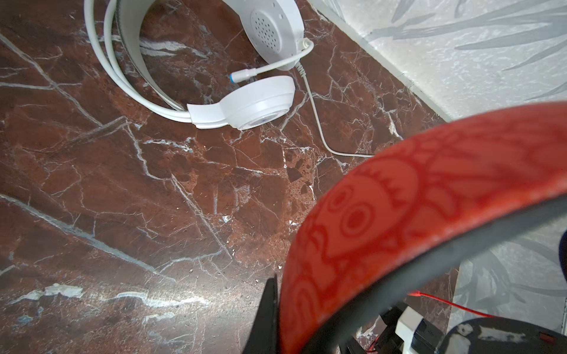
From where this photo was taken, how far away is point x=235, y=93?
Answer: The camera is 21 cm from point x=235, y=93.
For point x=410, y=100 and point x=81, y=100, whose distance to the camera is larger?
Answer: Looks like point x=410, y=100.
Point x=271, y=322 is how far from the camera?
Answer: Its depth is about 7 cm.
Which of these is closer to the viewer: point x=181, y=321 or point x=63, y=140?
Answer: It looks like point x=63, y=140 is nearer.
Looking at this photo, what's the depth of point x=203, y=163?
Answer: Maybe 28 cm.
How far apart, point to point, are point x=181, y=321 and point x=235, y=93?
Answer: approx 29 cm
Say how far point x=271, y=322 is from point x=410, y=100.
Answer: It comes to 55 cm.
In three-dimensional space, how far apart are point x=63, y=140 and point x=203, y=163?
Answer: The distance is about 14 cm.
